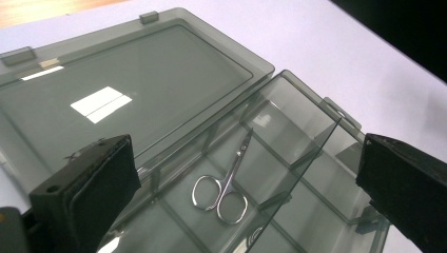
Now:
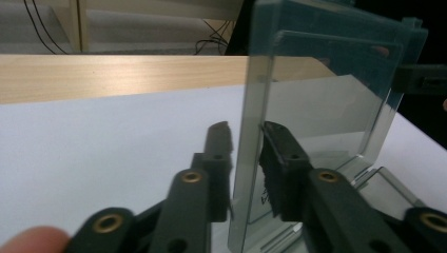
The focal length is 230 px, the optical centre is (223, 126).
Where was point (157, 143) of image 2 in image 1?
out of view
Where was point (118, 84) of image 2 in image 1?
out of view
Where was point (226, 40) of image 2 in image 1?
out of view
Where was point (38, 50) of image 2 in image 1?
out of view
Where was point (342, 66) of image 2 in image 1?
out of view
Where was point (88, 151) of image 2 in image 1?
out of view
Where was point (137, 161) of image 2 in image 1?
out of view
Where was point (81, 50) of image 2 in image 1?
out of view
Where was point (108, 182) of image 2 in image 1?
out of view
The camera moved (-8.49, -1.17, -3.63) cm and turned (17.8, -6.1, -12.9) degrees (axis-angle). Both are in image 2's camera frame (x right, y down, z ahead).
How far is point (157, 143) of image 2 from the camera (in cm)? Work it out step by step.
In image 1: out of view, so can't triangulate
Estimated depth ≈ 20.4 cm
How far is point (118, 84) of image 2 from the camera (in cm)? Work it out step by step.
In image 1: out of view, so can't triangulate
Estimated depth ≈ 26.8 cm
